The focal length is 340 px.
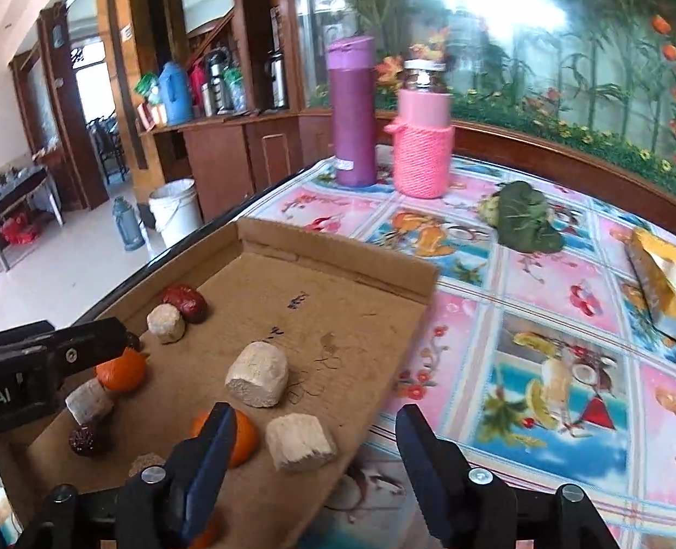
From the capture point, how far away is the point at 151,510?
51mm

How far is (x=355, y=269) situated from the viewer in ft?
0.90

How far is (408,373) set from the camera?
0.681 ft

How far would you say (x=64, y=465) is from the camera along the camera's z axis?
0.14m

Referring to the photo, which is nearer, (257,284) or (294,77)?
(257,284)

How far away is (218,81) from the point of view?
1.48 m

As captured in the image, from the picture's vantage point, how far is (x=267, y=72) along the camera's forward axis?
54.21 inches

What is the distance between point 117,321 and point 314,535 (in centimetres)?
13.7

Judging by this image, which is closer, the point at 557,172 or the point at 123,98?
the point at 557,172

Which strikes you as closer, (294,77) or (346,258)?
(346,258)

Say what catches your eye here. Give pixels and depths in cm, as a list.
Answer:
- beige chunk (300, 442): 13.9 cm
- patterned cloth (563, 371): 19.8 cm

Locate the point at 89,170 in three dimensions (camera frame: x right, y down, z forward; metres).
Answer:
(-2.605, -1.241, 2.735)

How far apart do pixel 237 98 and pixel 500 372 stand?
1717mm

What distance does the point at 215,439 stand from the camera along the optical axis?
85mm

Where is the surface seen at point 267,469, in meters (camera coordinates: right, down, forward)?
(-0.036, 0.101, 0.150)

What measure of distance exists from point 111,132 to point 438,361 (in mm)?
4627

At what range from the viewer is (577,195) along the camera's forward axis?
1.434 ft
